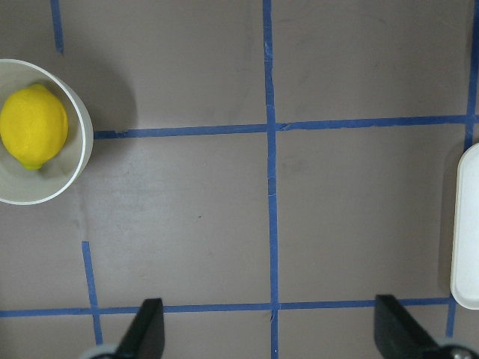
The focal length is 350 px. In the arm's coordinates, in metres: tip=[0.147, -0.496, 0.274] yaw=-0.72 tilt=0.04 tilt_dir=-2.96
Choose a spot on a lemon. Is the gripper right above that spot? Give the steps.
Lemon: at (34, 126)
Spot straight below the gripper: (256, 194)
Gap right in the image ≈ -0.232 m
Gap up in the image ≈ 0.089 m
Image right, in the arm's axes = (cos(yaw), sin(yaw)) = (cos(-0.72), sin(-0.72)) = (0.752, -0.659)
Image up, in the arm's axes = (-sin(yaw), cos(yaw)) = (0.659, 0.752)
Move = gap right × image right + gap up × image up = -0.232 × (0.752, -0.659) + 0.089 × (0.659, 0.752) = (-0.116, 0.220) m
Target = tip + move = (0.147, -0.496) + (-0.116, 0.220) = (0.031, -0.276) m
Distance to move = √((-0.116)² + 0.220²) = 0.249 m
Lined up (within 0.02 m)? 0.249 ≥ 0.02, so no
